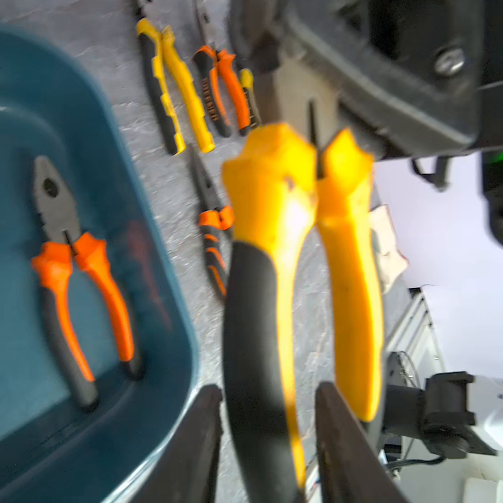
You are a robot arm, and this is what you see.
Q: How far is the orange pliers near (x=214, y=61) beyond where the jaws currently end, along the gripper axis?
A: Roughly 12.9 inches ahead of the tips.
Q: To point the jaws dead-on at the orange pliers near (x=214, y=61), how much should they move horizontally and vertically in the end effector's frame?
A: To line the gripper up with the orange pliers near (x=214, y=61) in its own frame, it should move 2.1 inches to the left and 3.5 inches up.
